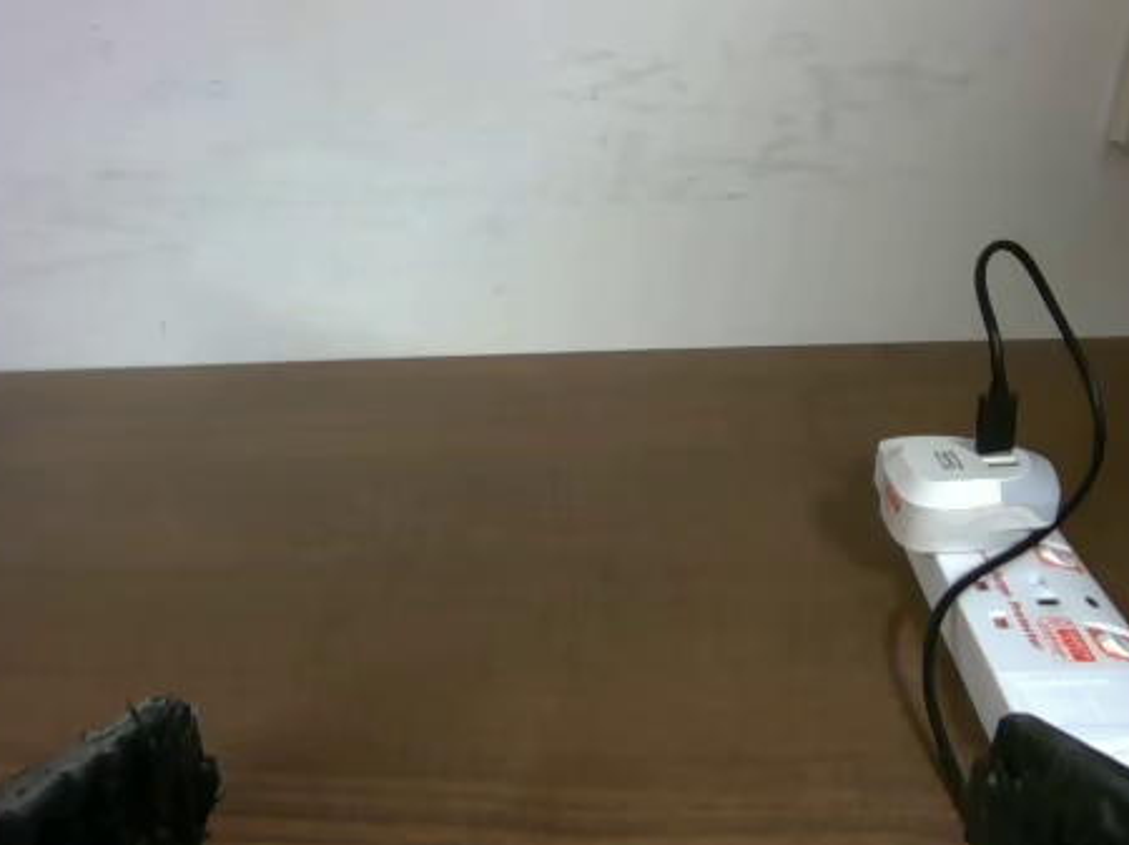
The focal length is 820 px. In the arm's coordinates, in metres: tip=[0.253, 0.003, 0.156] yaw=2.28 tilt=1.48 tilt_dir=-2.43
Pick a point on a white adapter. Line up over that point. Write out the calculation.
White adapter: pixel (1049, 653)
Where the gripper would land: below the image
Error right in the image ≈ 0.156 m
Error up in the image ≈ 0.156 m
Image right, in the arm's axes = (cos(yaw), sin(yaw)) = (cos(2.28), sin(2.28)) = (-0.651, 0.759)
Image up, in the arm's axes = (-sin(yaw), cos(yaw)) = (-0.759, -0.651)
Move = error right × image right + error up × image up = 0.156 × (-0.651, 0.759) + 0.156 × (-0.759, -0.651) = (-0.220, 0.017) m
Target = tip + move = (0.253, 0.003) + (-0.220, 0.017) = (0.033, 0.020) m
Length of the move = √((-0.220)² + 0.017²) = 0.221 m
Lined up to begin with (within 0.02 m)? 0.221 ≥ 0.02, so no
